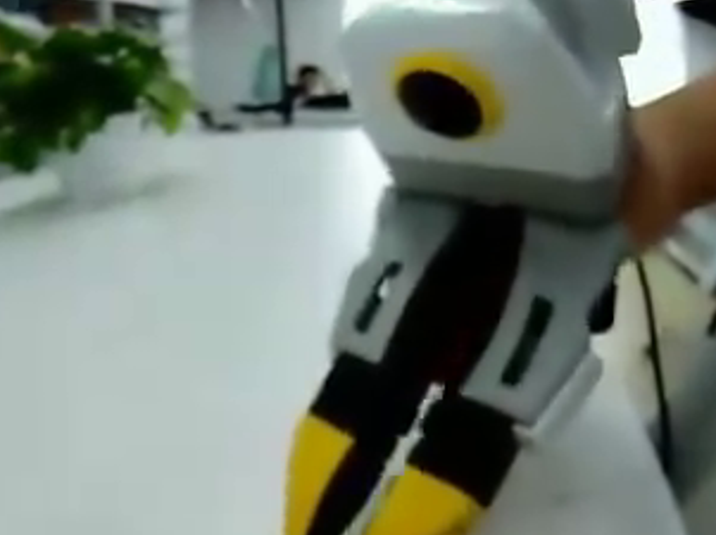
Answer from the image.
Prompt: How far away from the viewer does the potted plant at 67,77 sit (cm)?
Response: 56.4 centimetres

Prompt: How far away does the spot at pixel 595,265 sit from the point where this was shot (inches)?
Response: 5.1 inches

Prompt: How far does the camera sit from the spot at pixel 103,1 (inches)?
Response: 108.8 inches

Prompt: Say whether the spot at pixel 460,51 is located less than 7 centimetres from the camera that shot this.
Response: no

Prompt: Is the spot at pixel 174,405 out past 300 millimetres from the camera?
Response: no

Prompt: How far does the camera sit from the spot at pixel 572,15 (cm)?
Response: 10.9 centimetres

